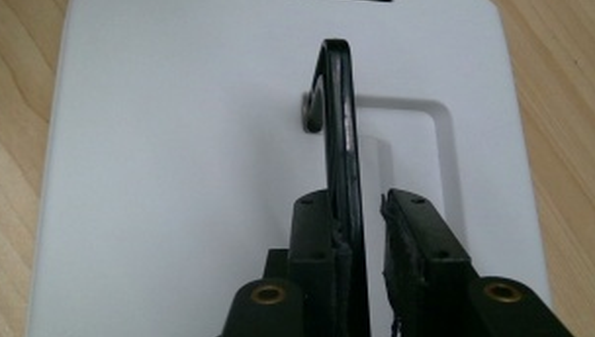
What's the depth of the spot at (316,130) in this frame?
From the viewpoint of this photo, the spot at (316,130) is 15.7 cm away.

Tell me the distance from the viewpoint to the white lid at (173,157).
The white lid at (173,157) has a depth from the camera of 14.6 cm.

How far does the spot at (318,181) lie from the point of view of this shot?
The estimated depth of the spot at (318,181) from the camera is 14.9 cm.

